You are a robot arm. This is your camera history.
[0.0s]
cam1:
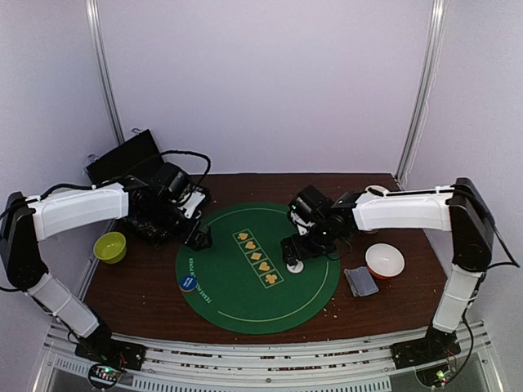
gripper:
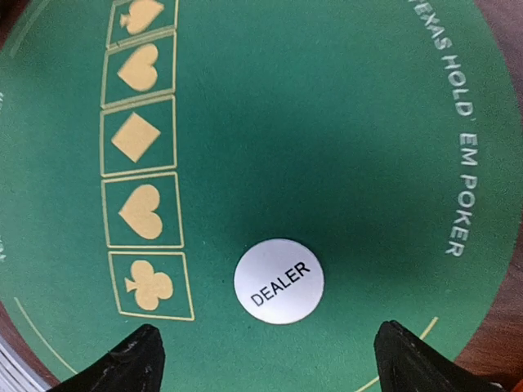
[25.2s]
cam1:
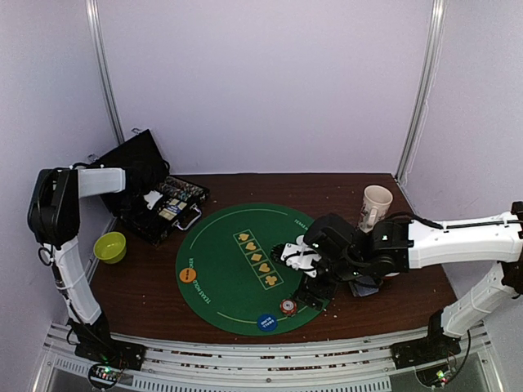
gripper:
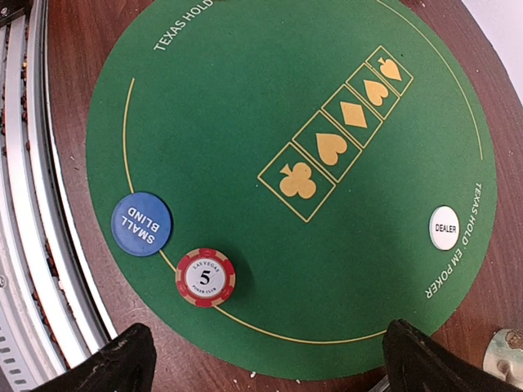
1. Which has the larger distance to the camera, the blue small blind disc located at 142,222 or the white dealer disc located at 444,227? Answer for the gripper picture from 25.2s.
The white dealer disc
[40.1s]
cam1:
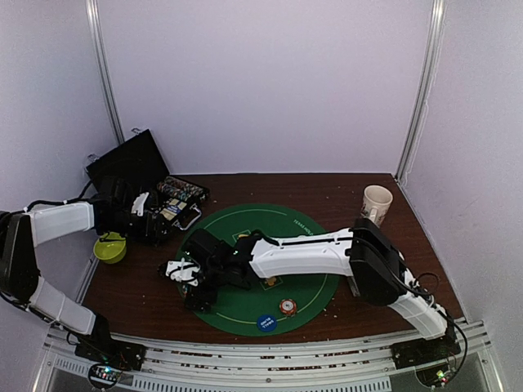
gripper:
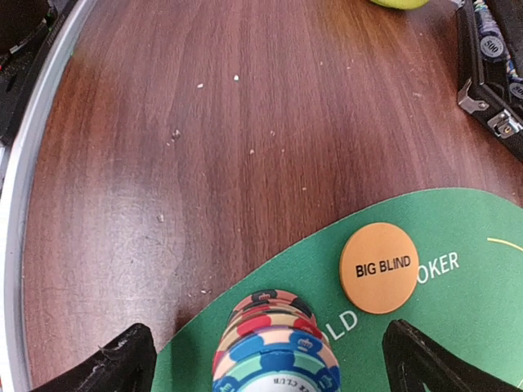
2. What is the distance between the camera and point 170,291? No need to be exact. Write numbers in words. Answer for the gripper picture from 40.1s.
Twelve centimetres
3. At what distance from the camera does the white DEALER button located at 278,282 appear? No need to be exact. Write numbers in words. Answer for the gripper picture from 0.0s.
Fourteen centimetres
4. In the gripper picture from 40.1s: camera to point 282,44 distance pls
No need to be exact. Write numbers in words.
Seventeen centimetres
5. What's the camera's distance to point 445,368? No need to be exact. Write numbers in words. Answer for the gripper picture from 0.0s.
Five centimetres
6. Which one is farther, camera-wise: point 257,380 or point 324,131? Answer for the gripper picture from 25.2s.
Point 324,131
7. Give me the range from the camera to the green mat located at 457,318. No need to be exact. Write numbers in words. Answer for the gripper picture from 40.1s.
Thirteen centimetres
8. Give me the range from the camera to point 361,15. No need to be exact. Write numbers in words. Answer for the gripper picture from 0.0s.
Thirteen centimetres
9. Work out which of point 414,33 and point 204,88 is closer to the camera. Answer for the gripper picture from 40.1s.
Point 204,88
